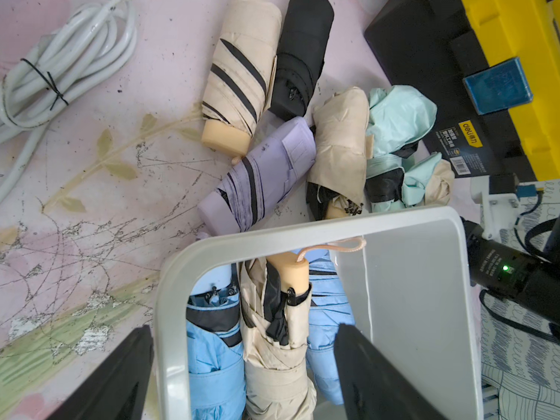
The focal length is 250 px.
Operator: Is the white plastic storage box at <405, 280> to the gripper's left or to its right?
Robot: right
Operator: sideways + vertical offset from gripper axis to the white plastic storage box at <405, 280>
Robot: right by 185 millimetres, then down by 121 millimetres
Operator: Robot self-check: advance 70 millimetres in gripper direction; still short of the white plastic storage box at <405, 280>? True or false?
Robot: true
